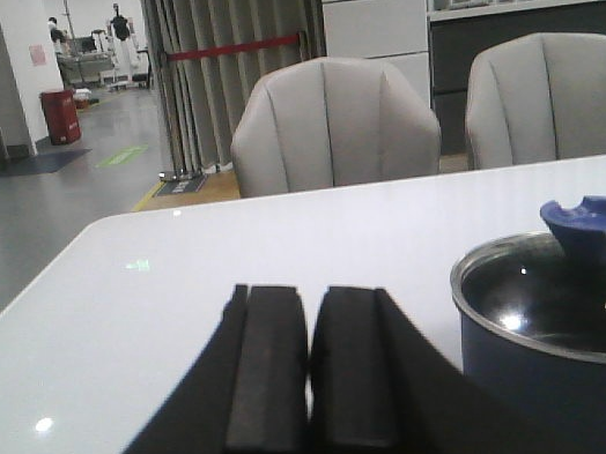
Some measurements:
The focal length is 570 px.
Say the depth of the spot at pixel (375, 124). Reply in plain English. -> The z-distance from the camera to the spot at pixel (375, 124) is 1306 mm.
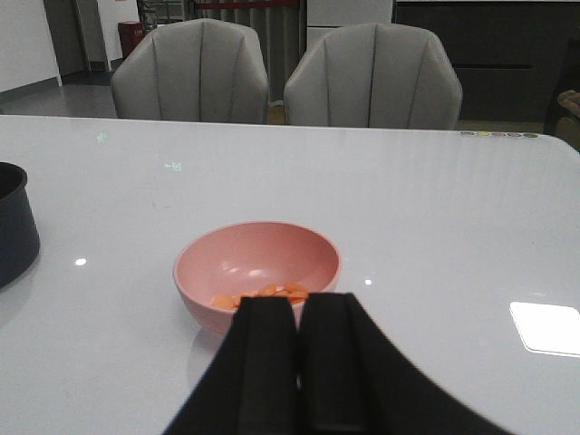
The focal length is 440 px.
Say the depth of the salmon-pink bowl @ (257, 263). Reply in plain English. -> The z-distance from the camera to the salmon-pink bowl @ (257, 263) is 432 mm.
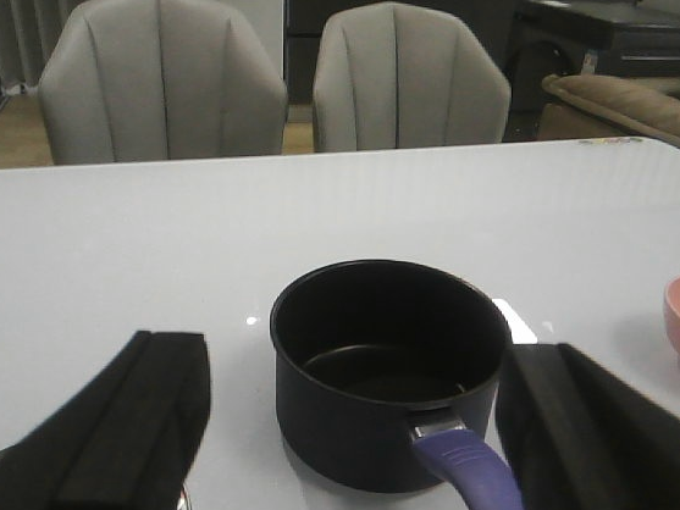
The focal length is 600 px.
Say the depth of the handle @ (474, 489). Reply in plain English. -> The z-distance from the camera to the handle @ (474, 489) is 290 mm.
